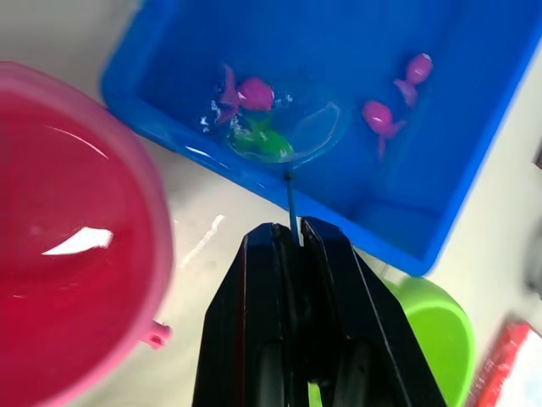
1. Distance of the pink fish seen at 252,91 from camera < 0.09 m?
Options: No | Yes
No
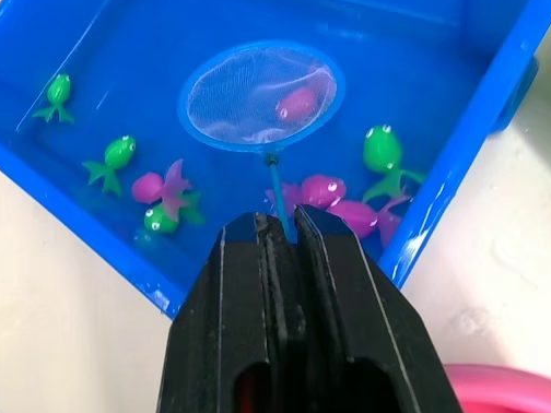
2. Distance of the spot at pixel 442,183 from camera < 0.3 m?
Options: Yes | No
Yes
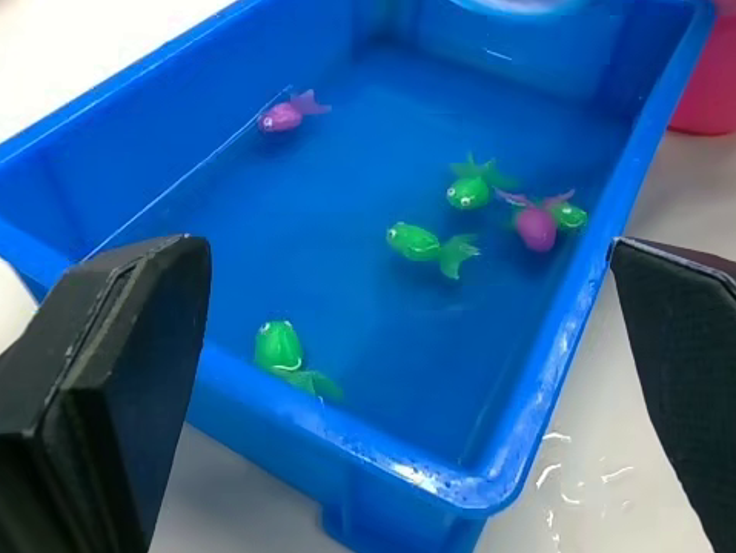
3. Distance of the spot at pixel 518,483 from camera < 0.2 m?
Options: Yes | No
Yes
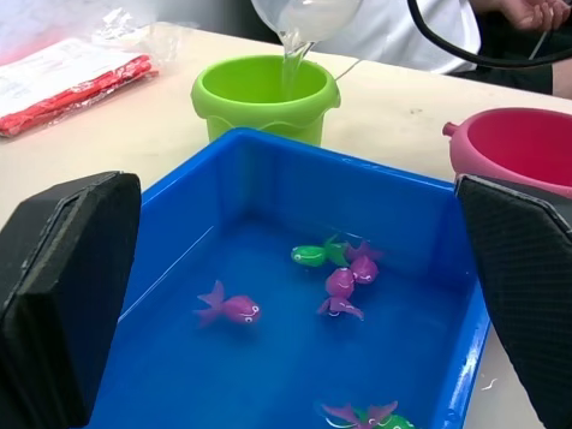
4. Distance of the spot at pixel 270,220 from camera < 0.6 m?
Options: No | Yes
Yes
